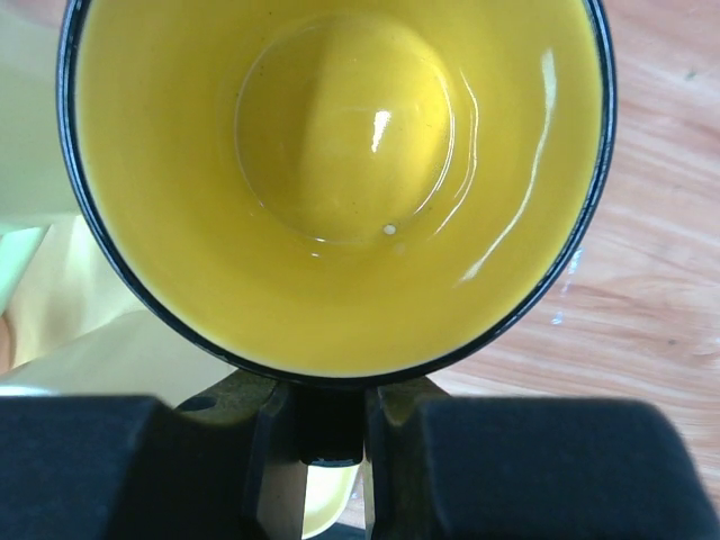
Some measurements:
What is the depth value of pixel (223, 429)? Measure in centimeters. Around 4.1 centimeters
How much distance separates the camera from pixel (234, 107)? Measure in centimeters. Around 12.1 centimeters
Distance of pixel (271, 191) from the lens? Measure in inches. Around 5.0 inches
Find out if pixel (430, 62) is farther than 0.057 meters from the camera Yes
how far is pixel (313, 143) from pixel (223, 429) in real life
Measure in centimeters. Around 9.9 centimeters
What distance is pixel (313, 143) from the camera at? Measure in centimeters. Around 12.6 centimeters
